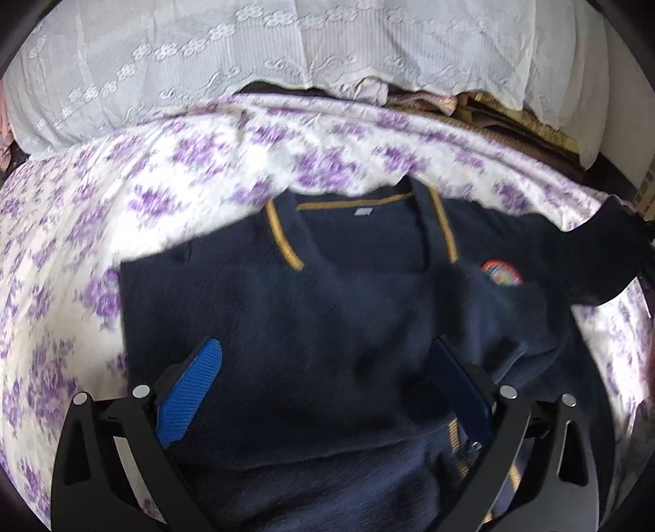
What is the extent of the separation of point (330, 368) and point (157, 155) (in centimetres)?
29.9

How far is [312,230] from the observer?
0.193 meters

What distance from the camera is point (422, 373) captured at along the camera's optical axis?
4.53 inches

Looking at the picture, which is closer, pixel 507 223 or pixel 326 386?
pixel 326 386

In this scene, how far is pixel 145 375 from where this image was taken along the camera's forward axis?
10.6cm

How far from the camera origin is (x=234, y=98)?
32.0 cm

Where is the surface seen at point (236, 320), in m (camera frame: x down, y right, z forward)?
(0.030, -0.050, 0.137)

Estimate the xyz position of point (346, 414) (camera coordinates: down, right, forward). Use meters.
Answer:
(0.068, 0.011, 0.102)

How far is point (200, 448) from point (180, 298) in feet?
0.300

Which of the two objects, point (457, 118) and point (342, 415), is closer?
point (342, 415)

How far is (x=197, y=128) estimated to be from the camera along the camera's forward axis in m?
0.276

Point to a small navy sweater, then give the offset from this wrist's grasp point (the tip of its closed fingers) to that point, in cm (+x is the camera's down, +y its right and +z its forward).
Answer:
(328,318), offset (-0.6, 0.3, 1.5)

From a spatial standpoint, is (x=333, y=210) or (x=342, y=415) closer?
(x=342, y=415)

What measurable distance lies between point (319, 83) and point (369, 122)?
19.0 cm

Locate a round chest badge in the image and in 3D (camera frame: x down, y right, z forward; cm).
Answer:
[500, 273], at (0.4, 15.1, 17.6)

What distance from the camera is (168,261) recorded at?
15.8 centimetres

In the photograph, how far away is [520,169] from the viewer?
26.1cm

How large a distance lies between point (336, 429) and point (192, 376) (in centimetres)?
6.6

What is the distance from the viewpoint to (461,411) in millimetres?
71
